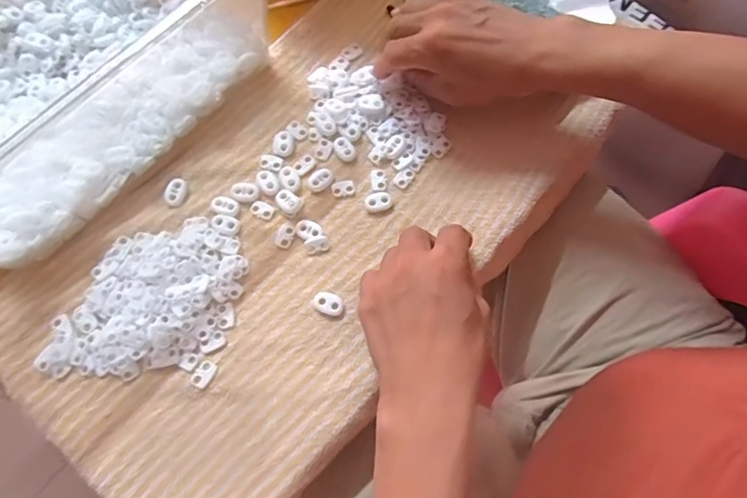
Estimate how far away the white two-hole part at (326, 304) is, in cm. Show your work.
Endpoints: (313, 304), (344, 304)
Real span ~ 2.3 cm
Span in the image = 344 - 313 = 31 px
Focal length ~ 510 px
Distance = focal length * real span / span in the image = 510 * 2.3 / 31 = 37.8 cm
